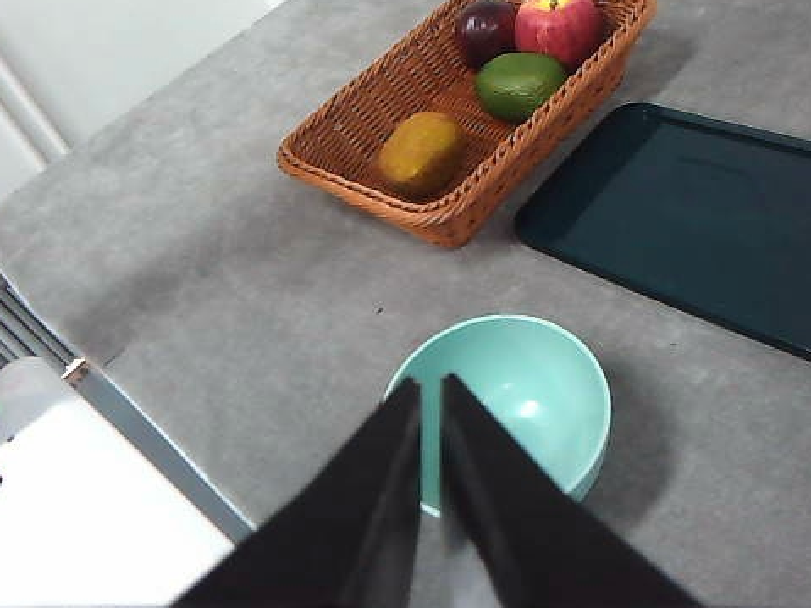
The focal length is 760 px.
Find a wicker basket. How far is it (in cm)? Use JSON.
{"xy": [422, 75], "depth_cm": 67.5}
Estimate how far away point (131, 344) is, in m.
0.583
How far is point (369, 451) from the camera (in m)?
0.095
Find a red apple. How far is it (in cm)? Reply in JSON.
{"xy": [557, 24], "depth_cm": 59.8}
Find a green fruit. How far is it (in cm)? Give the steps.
Position in the image: (517, 83)
Endpoints: (487, 111), (543, 55)
Size in the image = √((543 - 487)² + (111 - 55)²) = 79 px
Actual size ≈ 6.1 cm
Distance = focal length · actual size / size in the image = 760 · 6.1 / 79 = 58.7 cm
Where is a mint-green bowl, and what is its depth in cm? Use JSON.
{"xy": [539, 380], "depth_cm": 42.4}
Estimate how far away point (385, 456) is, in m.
0.094
